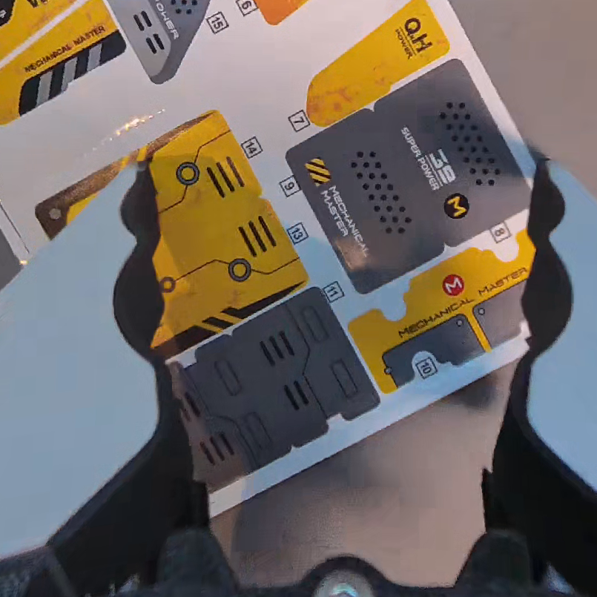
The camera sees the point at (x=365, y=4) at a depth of 0.142 m.
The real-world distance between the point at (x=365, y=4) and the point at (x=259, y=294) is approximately 0.079 m.
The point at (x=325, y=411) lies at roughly 0.159 m from the camera.
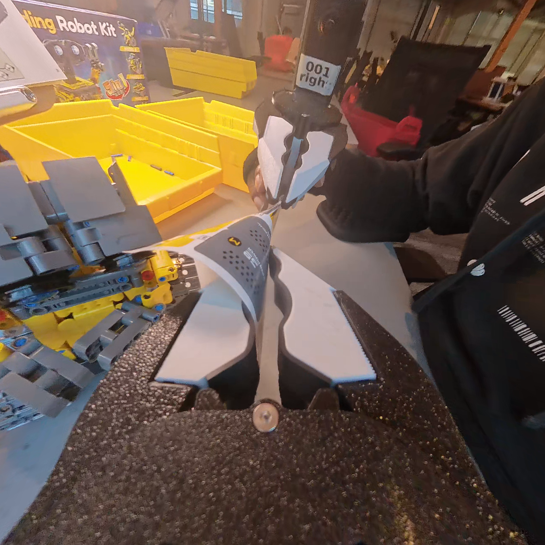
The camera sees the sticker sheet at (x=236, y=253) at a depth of 0.093 m.
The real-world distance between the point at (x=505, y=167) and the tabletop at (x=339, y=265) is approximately 0.220 m.
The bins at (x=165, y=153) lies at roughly 0.472 m from the camera.
